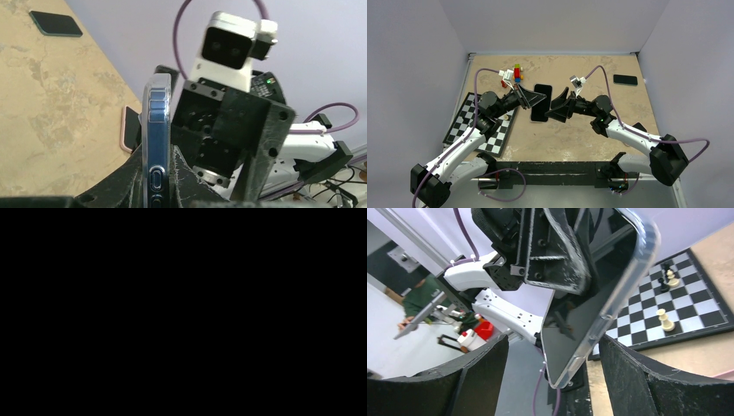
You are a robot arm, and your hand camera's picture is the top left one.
Depth comparison of point (275, 158) and the cased phone at (157, 135): the farther is point (275, 158).
The estimated depth of point (299, 169) from the camera is 489mm.
The camera is separated from the empty pink case at (126, 130) by 665mm.
